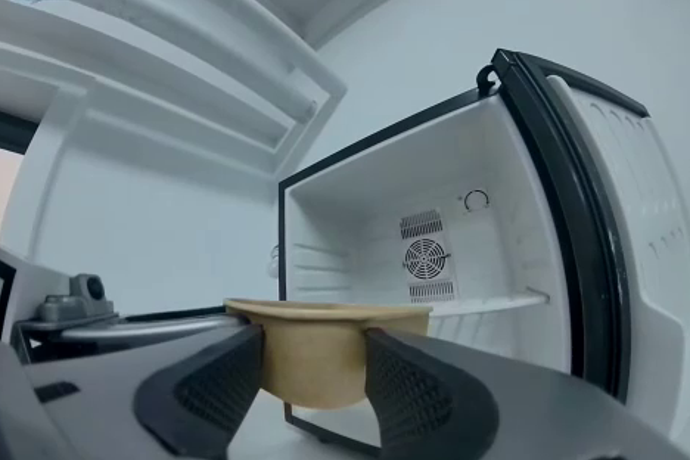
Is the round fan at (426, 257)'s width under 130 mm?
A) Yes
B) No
A)
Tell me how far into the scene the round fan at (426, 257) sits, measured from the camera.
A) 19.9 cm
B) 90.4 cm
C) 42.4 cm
C)
